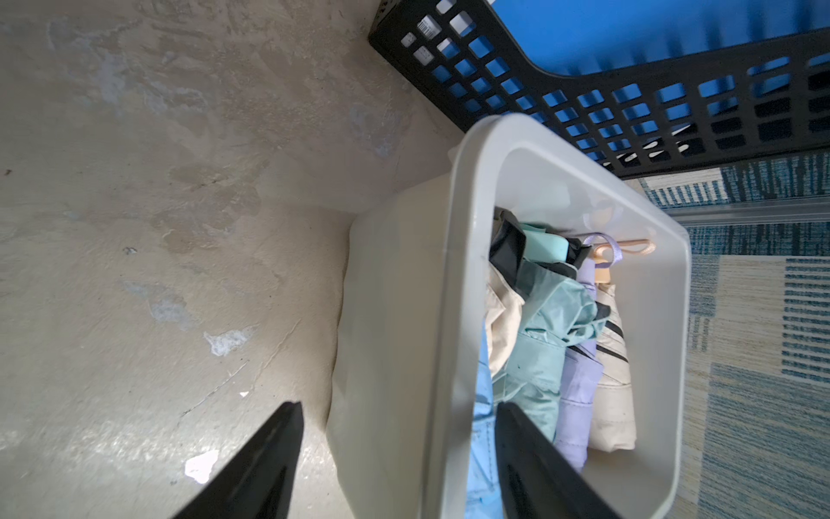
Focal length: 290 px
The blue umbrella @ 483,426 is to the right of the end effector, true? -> yes
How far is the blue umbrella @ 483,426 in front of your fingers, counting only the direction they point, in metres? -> 0.025 m
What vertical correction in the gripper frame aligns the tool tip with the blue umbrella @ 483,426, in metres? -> down 0.043 m
